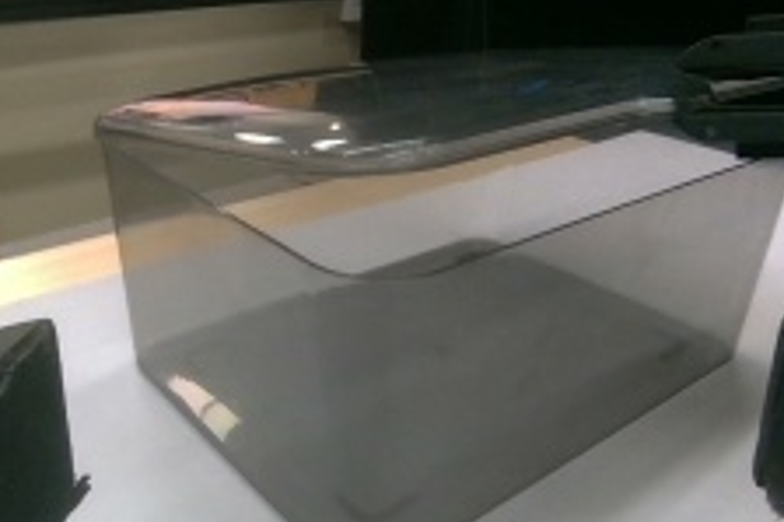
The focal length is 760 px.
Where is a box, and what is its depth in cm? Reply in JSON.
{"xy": [432, 366], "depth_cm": 19.9}
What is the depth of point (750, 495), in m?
0.257
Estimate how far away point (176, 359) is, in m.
0.280
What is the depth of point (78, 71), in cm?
144.4
